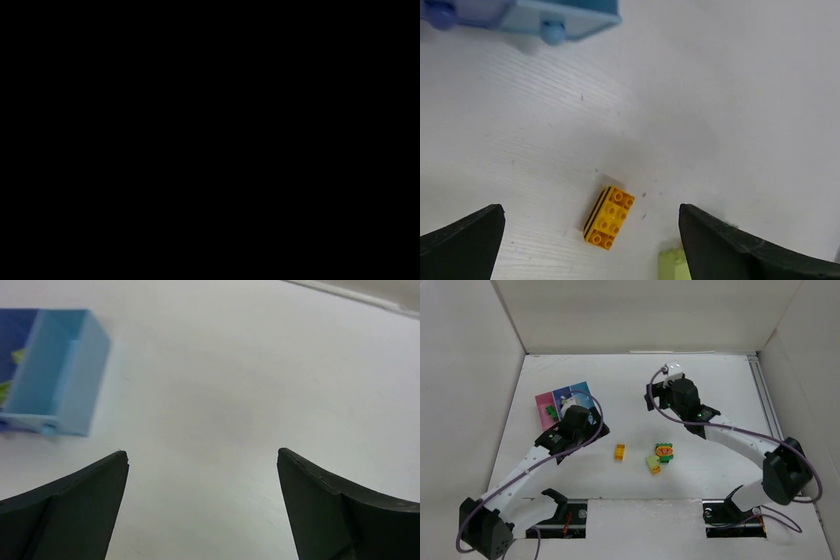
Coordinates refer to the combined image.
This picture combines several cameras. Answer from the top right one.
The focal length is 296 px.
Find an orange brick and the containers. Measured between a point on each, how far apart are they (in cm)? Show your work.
Orange brick: pixel (609, 217), depth ≈ 30.1 cm
Containers: pixel (508, 12), depth ≈ 18.7 cm
Offset in the image plane ≈ 16.1 cm
Depth offset = 30.1 - 18.7 = 11.4 cm
Total distance = √(offset in the image plane² + depth offset²) = √(16.1² + 11.4²) = 19.7 cm
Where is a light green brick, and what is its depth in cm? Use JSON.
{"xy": [675, 275], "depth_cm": 34.9}
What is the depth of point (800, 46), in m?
0.417
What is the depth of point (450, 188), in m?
0.242
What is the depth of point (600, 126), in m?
0.295
